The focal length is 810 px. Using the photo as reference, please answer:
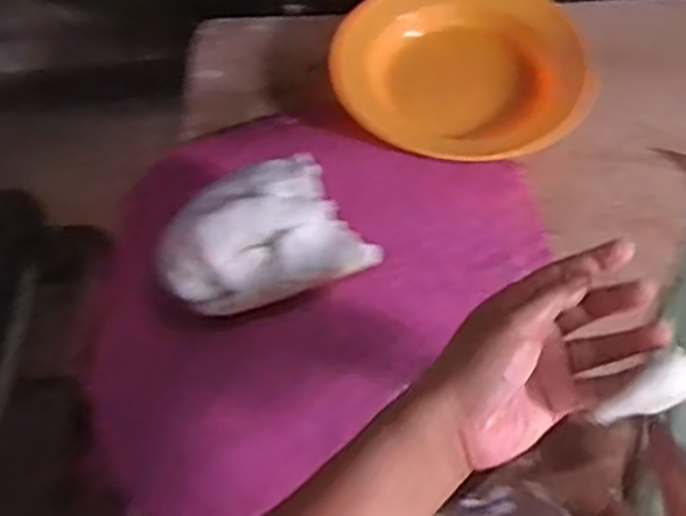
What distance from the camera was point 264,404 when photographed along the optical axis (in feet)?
1.895

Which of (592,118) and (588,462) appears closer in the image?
(588,462)

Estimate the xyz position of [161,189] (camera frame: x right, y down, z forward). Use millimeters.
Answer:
(-144, -59, 668)

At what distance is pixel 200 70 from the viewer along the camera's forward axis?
739mm

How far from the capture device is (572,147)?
0.645 m

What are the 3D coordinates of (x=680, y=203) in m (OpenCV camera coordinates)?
(0.278, -0.046, 0.642)

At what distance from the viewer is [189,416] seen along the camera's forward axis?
59.2 centimetres

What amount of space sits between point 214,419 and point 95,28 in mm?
565

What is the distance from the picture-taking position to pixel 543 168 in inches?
25.35

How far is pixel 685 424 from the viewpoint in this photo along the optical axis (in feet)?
1.760

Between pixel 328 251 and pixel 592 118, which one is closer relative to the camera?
pixel 328 251

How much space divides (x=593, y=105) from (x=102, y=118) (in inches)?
24.25

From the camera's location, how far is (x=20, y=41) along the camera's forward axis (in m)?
0.934

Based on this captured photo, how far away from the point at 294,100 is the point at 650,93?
0.313 meters

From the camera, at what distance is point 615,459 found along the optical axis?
54.3 centimetres

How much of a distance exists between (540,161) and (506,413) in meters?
0.265

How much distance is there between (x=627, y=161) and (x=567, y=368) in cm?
24.6

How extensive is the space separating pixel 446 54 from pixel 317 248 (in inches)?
9.73

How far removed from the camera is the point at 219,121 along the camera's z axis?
0.712 meters

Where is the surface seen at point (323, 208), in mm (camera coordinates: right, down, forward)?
(-12, -38, 569)
